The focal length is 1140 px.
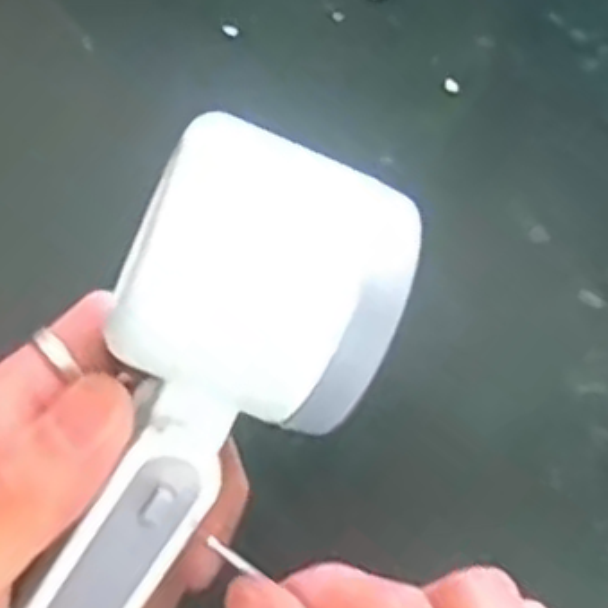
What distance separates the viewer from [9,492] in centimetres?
25.1

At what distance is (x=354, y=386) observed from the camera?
24.2cm

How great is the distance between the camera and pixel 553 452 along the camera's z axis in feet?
1.11

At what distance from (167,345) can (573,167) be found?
0.17m

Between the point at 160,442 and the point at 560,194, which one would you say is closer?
the point at 160,442

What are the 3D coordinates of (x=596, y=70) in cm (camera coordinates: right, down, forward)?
(9.8, -7.8, 37.6)

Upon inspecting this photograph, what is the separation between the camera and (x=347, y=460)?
0.34 meters

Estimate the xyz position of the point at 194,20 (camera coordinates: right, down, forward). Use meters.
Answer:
(-0.036, -0.094, 0.385)

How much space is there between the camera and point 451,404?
342 millimetres

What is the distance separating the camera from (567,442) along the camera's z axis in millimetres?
338

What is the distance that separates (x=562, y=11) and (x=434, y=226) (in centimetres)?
9.0

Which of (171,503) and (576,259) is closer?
(171,503)

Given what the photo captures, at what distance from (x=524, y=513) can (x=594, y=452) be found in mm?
28

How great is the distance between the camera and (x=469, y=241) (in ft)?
1.18

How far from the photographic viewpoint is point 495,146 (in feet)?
1.22

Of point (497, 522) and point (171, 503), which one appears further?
point (497, 522)

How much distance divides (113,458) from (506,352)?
141 millimetres

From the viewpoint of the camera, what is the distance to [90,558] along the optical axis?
0.857ft

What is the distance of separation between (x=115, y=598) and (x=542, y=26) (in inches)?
9.22

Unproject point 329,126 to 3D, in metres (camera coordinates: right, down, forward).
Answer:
(0.008, -0.058, 0.375)

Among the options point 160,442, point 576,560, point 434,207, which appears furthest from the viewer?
point 434,207

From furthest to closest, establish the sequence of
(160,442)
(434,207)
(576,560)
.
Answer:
1. (434,207)
2. (576,560)
3. (160,442)

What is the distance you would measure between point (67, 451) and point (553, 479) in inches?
6.00
